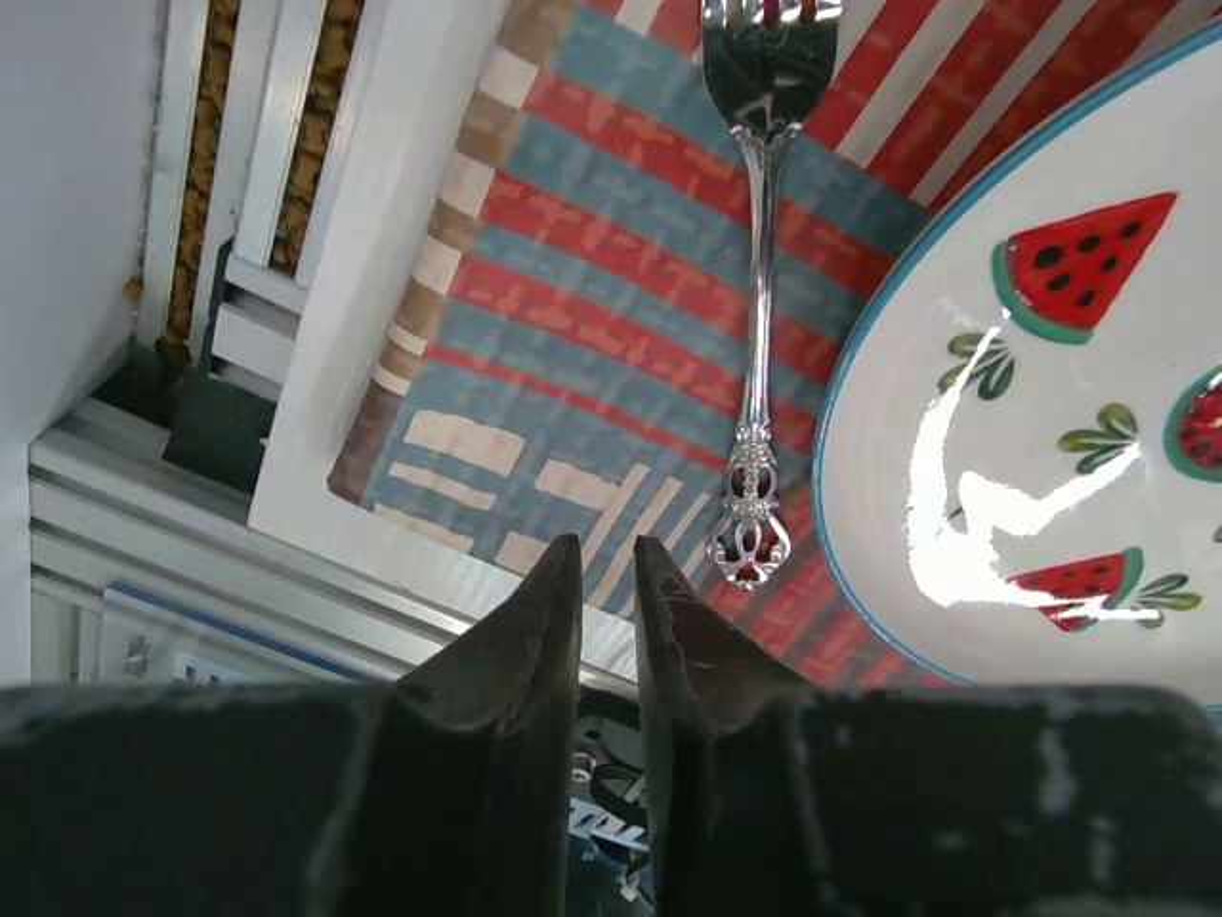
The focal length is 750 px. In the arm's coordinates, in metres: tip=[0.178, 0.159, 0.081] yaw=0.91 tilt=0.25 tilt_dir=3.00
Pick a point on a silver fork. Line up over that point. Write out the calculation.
Silver fork: at (760, 287)
Going straight down, the gripper lands at: (638, 382)
Offset right in the image ≈ 0.029 m
Offset up in the image ≈ 0.030 m
Image right, in the arm's axes = (cos(yaw), sin(yaw)) = (cos(0.91), sin(0.91)) = (0.614, 0.790)
Image up, in the arm's axes = (-sin(yaw), cos(yaw)) = (-0.790, 0.614)
Move = offset right · image right + offset up · image up = 0.029 · (0.614, 0.790) + 0.030 · (-0.790, 0.614) = (-0.006, 0.041) m
New position = tip + move = (0.178, 0.159) + (-0.006, 0.041) = (0.172, 0.200) m
Distance to move = √((-0.006)² + 0.041²) = 0.041 m
Lined up before the move (within 0.02 m)? 0.041 ≥ 0.02, so no
